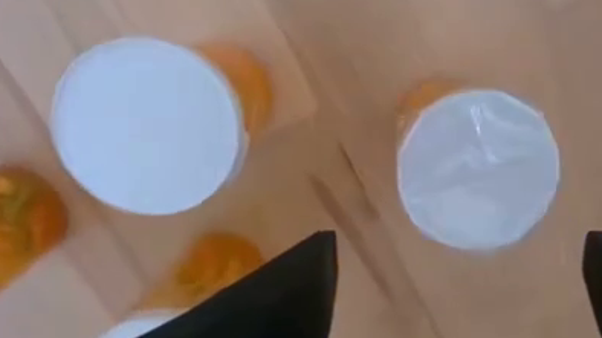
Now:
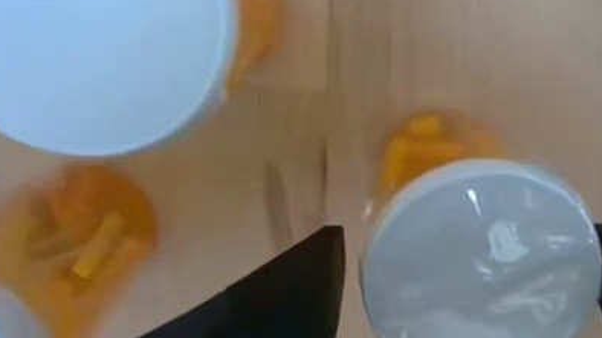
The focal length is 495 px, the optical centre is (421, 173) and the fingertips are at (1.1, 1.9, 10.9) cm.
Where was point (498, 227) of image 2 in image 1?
[470, 130]
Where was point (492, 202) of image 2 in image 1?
[459, 119]
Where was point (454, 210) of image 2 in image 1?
[437, 131]
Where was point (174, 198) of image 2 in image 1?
[262, 231]
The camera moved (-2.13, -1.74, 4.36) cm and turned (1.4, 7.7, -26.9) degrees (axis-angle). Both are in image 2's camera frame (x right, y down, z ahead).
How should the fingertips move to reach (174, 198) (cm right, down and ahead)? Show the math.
In image 1: (262, 231)
Lens distortion: small
With the camera's turn undone = (262, 231) rotated by (-1.4, -7.7, 26.9) degrees = (174, 148)
Parallax in y = 148 - 198 = -50 px
Pixels from centre = 148 - 173 = -25 px
Depth = (focal length × move down - pixels from centre × move ahead) / parallax = (495 × (-1.74) - (-25) × 4.36) / (-50) = (-861.3 - (-109)) / (-50) = -752.3 / (-50) = 15.0 cm
Right of the camera = (x - centre x) × depth / focal length = (174 - 421) × 15.0 / 495 = -7.5 cm
Down from the camera = (y - centre y) × depth / focal length = (198 - 173) × 15.0 / 495 = 0.8 cm
From the fingertips = (right, down, depth) - fingertips = (-7.5, 0.8, 15.0) - (1.1, 1.9, 10.9) = (-8.6, -1.1, 4.1) cm
Between the fingers? no
